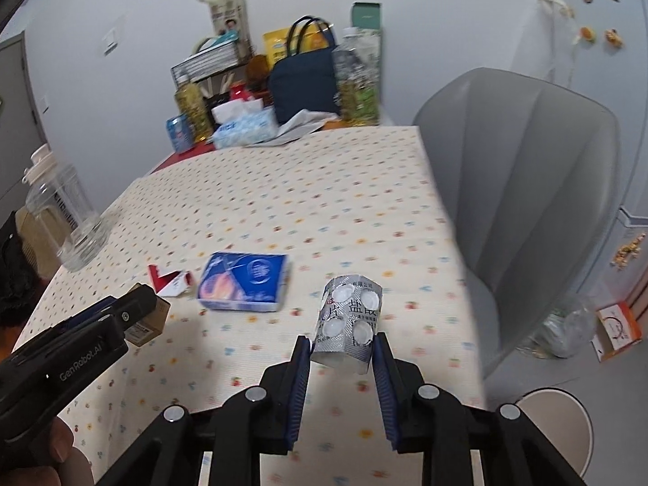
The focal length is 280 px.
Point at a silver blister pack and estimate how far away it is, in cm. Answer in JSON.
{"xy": [350, 322], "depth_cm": 12.2}
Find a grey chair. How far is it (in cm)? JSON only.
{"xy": [523, 187], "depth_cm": 42.5}
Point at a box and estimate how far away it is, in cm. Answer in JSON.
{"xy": [148, 320], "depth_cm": 15.2}
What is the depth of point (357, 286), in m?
0.131
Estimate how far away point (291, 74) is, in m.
0.528
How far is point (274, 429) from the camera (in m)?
0.067
